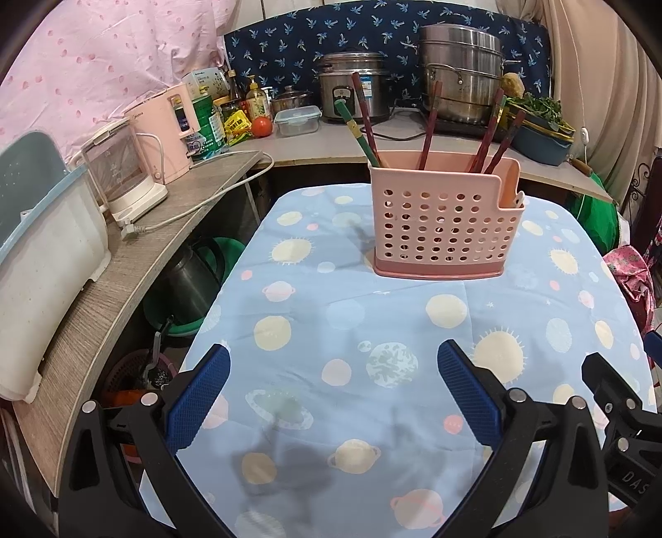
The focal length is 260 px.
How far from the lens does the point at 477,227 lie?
0.812 feet

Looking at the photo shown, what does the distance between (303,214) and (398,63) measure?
34.38 inches

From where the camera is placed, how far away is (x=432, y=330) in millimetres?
258

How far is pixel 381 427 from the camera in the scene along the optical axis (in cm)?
19.5

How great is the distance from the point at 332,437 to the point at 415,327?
0.145m

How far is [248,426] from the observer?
0.205 metres

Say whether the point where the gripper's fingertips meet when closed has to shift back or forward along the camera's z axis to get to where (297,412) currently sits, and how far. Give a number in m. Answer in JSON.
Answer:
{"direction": "forward", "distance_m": 0.083}

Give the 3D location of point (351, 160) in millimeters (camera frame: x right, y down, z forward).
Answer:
(45, -247, 547)

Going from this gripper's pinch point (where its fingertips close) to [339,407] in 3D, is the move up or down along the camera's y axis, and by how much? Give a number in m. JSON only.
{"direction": "down", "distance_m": 0.095}

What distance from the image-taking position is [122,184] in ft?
1.529

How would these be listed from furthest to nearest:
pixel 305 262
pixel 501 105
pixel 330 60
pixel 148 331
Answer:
pixel 330 60, pixel 148 331, pixel 305 262, pixel 501 105

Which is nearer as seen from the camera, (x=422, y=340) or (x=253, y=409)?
(x=253, y=409)

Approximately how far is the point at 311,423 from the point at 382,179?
24.3 centimetres

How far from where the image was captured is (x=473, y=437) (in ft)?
0.551

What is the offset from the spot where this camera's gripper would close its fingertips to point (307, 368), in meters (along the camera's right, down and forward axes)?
(-0.025, 0.068, 0.116)

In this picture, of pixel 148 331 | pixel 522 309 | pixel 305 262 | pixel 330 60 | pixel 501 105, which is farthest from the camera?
pixel 330 60

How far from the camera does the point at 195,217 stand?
0.382 meters

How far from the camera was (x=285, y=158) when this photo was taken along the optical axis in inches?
23.06

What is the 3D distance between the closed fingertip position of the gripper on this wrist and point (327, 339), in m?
0.146

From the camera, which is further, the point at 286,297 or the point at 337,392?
the point at 286,297

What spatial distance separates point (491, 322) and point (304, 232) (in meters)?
0.308

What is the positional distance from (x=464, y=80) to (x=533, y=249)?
522mm

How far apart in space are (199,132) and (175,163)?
156mm

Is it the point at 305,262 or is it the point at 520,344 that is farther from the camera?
the point at 305,262

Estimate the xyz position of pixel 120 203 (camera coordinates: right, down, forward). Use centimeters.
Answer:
(-46.3, -14.1, 40.0)

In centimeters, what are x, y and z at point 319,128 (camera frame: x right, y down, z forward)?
(-4.1, -46.3, 75.4)

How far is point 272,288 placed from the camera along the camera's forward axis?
33.4cm
